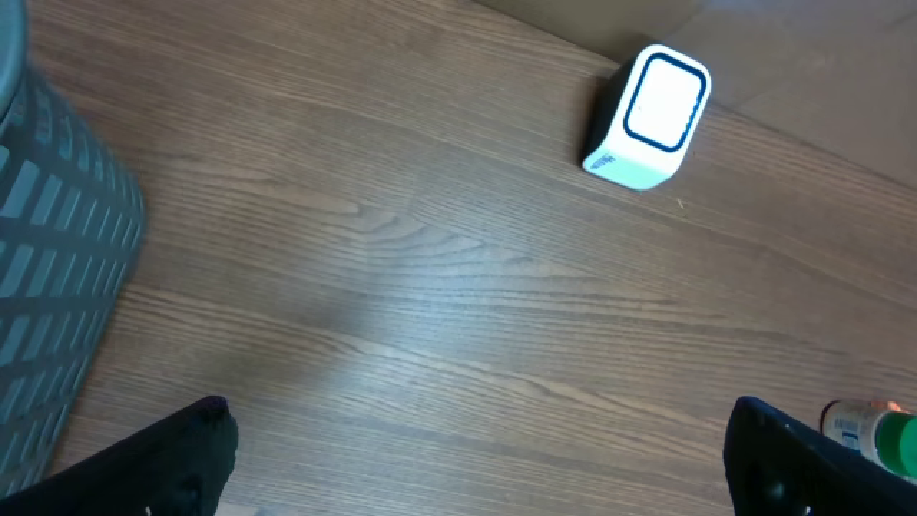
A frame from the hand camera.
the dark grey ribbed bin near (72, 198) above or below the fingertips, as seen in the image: above
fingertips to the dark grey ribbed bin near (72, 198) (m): 0.26
